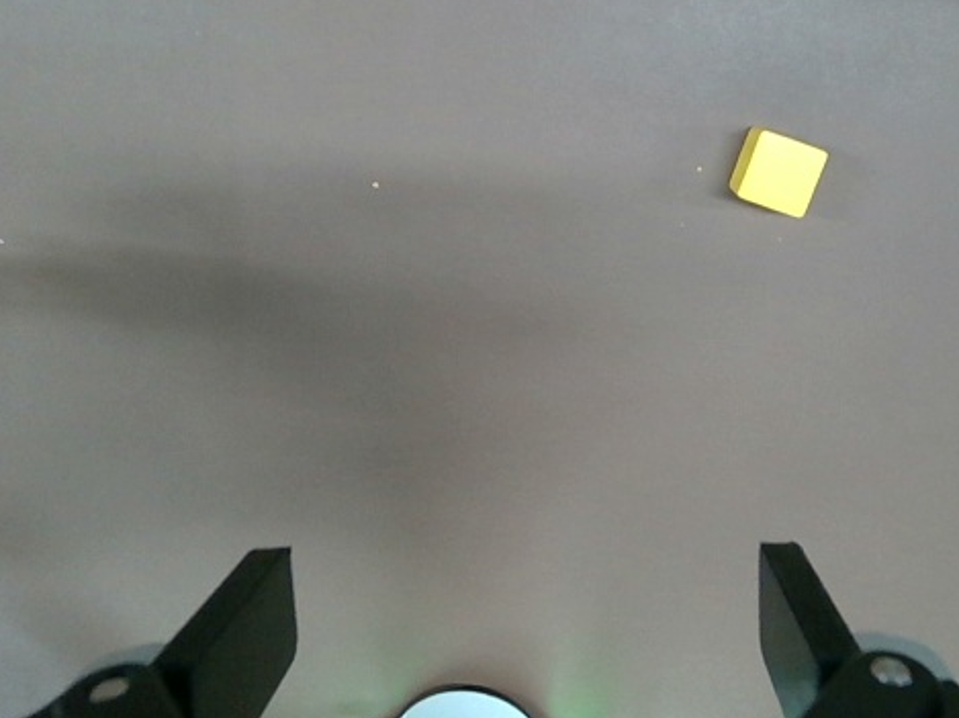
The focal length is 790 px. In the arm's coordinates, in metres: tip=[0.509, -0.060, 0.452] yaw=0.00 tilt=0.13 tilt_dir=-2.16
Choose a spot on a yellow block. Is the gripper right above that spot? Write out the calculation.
Yellow block: pixel (775, 174)
Going straight down, the gripper lands at: (602, 217)
Error right in the picture ≈ 0.122 m
Error up in the picture ≈ 0.037 m
Picture right, in the arm's axes = (cos(yaw), sin(yaw)) = (cos(0.00), sin(0.00)) = (1.000, 0.000)
Picture up, in the arm's axes = (-sin(yaw), cos(yaw)) = (0.000, 1.000)
Move = error right × picture right + error up × picture up = 0.122 × (1.000, 0.000) + 0.037 × (0.000, 1.000) = (0.122, 0.037) m
Target = tip + move = (0.509, -0.060) + (0.122, 0.037) = (0.631, -0.023) m
Distance to move = √(0.122² + 0.037²) = 0.127 m
Lined up (within 0.02 m)? 0.127 ≥ 0.02, so no
